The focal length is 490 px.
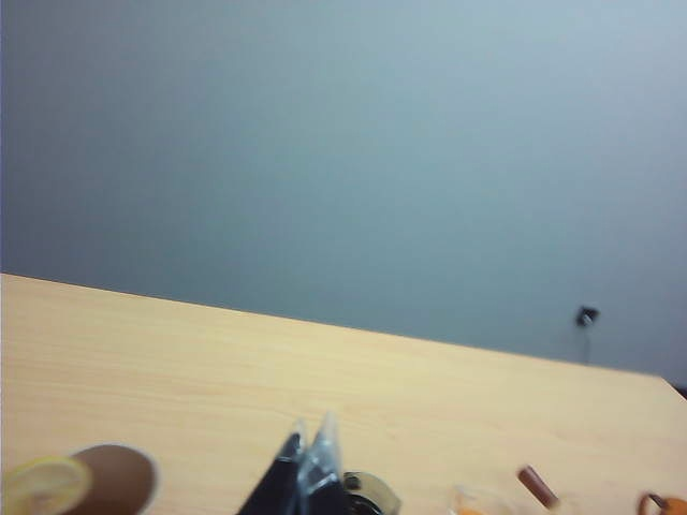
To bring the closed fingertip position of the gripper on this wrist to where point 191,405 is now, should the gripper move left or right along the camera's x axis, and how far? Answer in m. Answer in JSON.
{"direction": "left", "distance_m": 0.168}

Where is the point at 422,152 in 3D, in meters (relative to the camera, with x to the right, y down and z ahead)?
(0.221, -0.336, 1.544)

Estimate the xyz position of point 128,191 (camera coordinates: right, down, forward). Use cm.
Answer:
(-68.6, -20.6, 149.8)

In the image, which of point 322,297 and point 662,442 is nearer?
point 662,442

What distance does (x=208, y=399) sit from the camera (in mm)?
552

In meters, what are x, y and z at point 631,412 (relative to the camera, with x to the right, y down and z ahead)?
(0.438, 0.242, 0.769)

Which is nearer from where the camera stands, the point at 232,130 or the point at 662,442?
the point at 662,442

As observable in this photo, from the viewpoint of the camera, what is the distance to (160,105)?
1398mm

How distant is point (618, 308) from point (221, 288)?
65.03 inches

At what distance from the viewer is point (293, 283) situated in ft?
5.66

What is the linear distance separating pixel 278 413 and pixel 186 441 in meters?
0.11

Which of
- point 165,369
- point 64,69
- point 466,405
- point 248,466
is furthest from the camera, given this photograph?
point 64,69

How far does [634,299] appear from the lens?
2.06 meters

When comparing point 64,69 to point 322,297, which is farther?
point 322,297

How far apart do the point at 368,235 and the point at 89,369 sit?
1.19 metres

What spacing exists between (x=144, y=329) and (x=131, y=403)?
0.457 feet

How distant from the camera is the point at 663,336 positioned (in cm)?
218.5

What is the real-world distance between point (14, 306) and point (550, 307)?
1899 mm

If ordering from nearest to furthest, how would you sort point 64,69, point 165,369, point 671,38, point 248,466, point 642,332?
point 248,466, point 165,369, point 64,69, point 671,38, point 642,332

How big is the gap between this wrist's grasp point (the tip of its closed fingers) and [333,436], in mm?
485

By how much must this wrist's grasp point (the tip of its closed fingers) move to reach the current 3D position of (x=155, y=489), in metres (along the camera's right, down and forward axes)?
(-0.124, 0.118, 0.236)

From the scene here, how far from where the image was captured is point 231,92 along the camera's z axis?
1398 millimetres

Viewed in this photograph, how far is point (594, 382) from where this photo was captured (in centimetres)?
82.6

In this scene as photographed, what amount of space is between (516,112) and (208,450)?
4.519 feet

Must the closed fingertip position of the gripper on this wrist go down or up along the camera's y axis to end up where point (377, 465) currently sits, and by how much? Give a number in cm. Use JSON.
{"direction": "down", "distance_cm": 18.6}

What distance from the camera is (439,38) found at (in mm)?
1375

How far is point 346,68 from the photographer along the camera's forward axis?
4.570 ft
